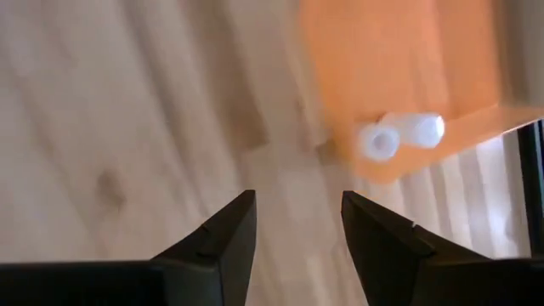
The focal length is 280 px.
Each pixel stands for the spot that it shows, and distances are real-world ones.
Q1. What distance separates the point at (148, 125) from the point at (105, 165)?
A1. roughly 5.1 centimeters

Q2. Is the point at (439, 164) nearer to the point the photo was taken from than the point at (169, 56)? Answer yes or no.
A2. No

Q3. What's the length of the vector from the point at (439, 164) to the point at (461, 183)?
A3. Just about 4.4 centimeters.

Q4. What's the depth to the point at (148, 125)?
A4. Its depth is about 24.8 centimeters.

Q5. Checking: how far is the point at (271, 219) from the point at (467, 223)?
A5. It comes to 26.8 centimeters.

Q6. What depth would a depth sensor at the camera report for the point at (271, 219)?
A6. Around 29.0 centimeters.

